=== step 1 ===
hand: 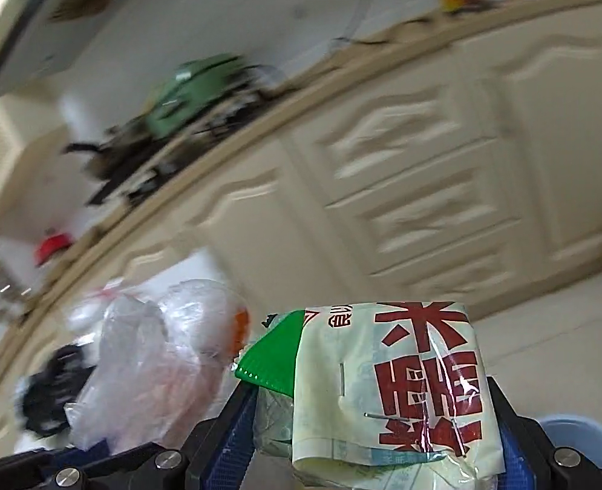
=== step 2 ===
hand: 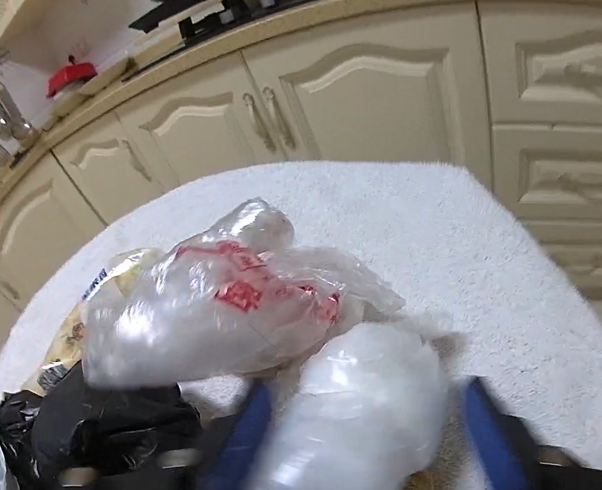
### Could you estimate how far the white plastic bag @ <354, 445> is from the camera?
81 millimetres

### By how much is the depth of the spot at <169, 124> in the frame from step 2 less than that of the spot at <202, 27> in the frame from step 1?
380 millimetres

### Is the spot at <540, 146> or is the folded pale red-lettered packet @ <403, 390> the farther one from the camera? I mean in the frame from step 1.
the spot at <540, 146>

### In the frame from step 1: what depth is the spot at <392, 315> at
110 millimetres

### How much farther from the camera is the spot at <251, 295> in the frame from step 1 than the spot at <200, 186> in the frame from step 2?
694 millimetres

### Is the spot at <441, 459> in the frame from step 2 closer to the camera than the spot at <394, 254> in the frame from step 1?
yes

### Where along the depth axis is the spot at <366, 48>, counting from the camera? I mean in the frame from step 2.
509 millimetres

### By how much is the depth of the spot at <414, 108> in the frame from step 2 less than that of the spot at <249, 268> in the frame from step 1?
395 millimetres

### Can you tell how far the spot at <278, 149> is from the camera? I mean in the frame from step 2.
719 millimetres

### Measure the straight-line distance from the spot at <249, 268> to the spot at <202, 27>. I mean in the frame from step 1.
882 millimetres

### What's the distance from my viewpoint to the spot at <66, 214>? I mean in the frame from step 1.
1638 millimetres

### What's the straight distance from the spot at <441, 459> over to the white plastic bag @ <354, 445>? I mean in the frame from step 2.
43 millimetres

